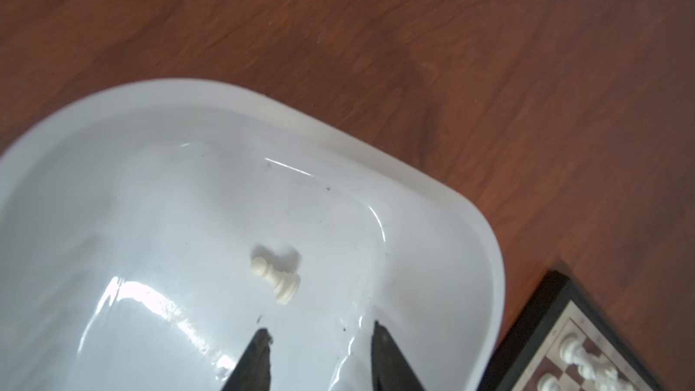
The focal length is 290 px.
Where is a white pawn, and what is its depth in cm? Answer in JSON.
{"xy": [284, 281], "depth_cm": 15.6}
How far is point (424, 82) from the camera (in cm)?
16.8
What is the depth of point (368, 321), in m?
0.178
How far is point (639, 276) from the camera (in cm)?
27.3
